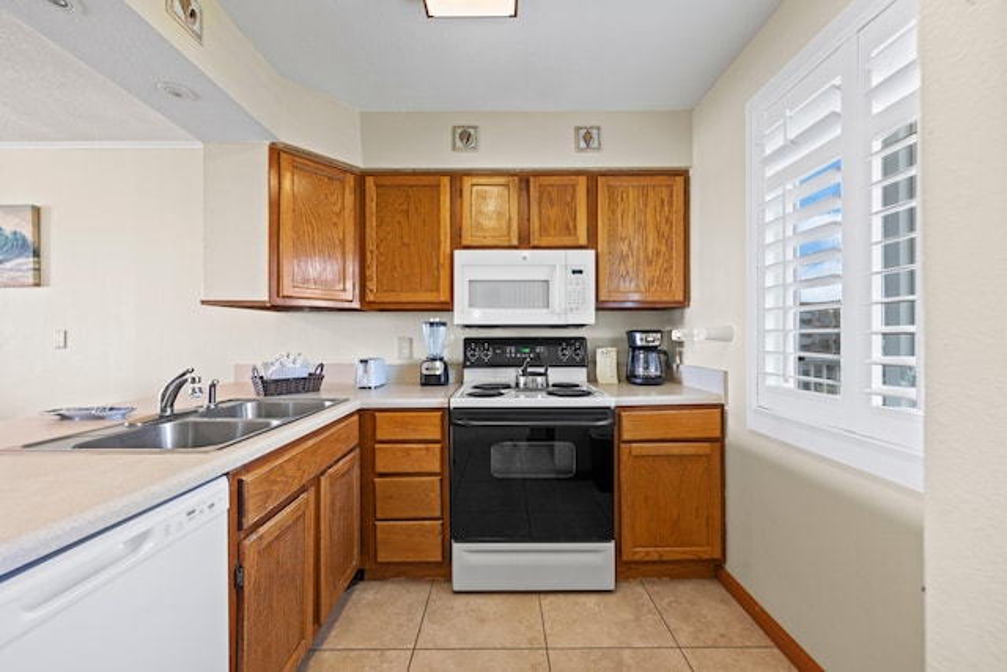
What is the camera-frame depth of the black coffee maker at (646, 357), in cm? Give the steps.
Edge pixels: (648, 329), (648, 385)
True size across the view ≈ 32.1 cm
Size in the image = 385 - 329 = 56 px
Focal length ≈ 440 px
Distance from the camera = focal length · true size / size in the image = 440 · 32.1 / 56 = 252.2 cm
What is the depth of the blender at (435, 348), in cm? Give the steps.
Edge pixels: (434, 318), (434, 386)
True size across the view ≈ 39.6 cm
Size in the image = 386 - 318 = 68 px
Distance from the camera = focal length · true size / size in the image = 440 · 39.6 / 68 = 256.2 cm
